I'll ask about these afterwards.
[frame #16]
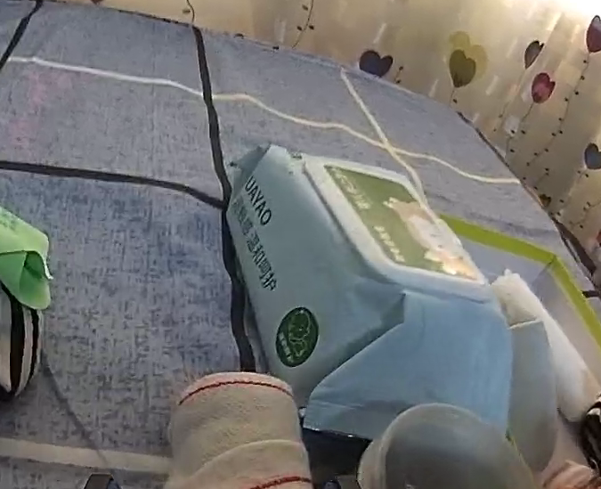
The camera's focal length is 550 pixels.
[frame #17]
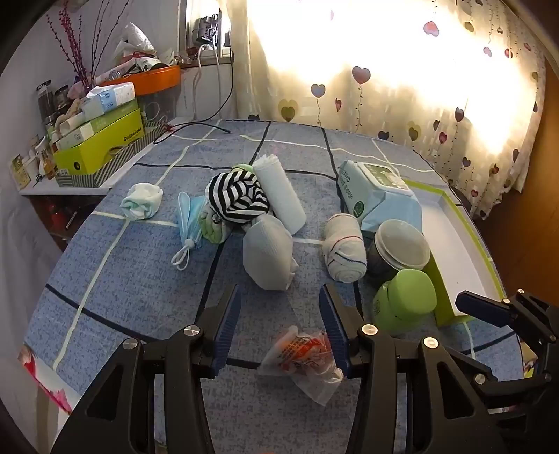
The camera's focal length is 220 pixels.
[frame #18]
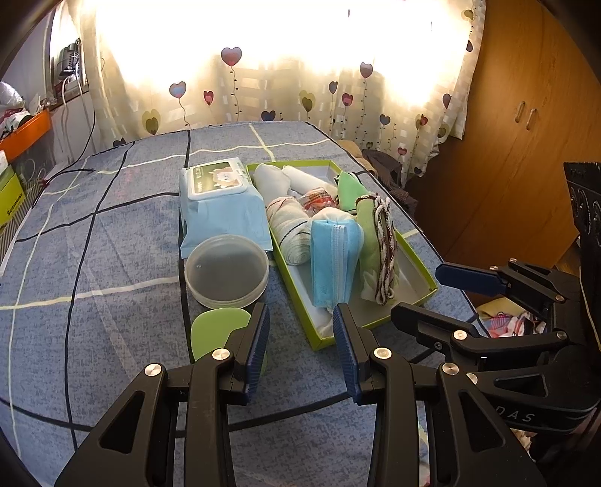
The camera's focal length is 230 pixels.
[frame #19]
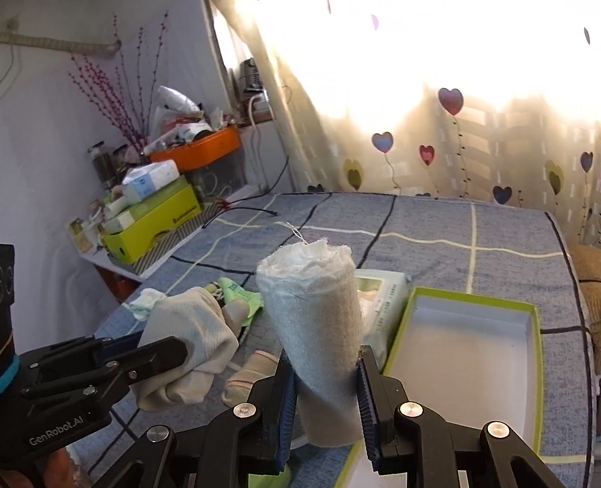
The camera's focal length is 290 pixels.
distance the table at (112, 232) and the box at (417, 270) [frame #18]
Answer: 0.410m.
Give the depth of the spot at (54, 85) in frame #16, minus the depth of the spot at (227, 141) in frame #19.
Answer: -0.474m.
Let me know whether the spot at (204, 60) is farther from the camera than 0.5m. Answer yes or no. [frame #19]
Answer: Yes.
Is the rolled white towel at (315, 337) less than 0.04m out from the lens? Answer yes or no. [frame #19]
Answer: No.
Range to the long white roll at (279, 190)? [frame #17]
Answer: 0.249m.
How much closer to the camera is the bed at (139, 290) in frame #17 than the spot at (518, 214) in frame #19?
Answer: 0.233m.
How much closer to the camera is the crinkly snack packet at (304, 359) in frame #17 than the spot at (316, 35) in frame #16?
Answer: 0.519m.
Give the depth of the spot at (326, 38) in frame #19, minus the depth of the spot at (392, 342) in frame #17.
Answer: 0.474m.
